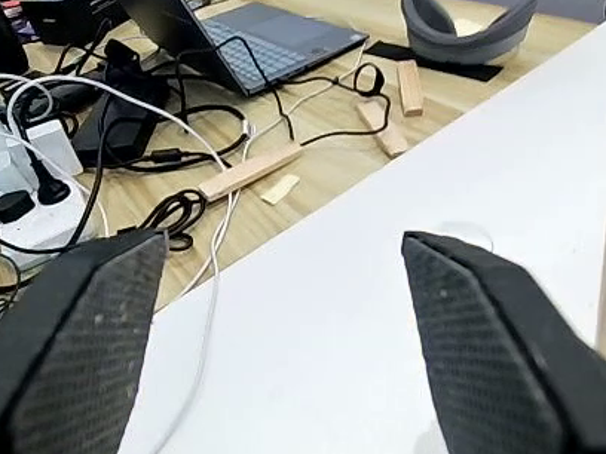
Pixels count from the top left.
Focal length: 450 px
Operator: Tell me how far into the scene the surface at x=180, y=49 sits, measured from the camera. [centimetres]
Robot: ~71.6 cm
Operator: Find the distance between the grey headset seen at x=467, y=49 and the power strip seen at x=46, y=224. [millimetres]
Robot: ~562 mm
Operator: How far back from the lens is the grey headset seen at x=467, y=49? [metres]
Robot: ~0.614 m
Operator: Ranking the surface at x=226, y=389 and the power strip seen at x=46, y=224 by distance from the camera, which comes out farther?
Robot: the power strip seen at x=46, y=224
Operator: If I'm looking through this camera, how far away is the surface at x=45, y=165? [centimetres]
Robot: ~48.0 cm
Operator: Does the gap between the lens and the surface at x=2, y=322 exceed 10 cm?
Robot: nope
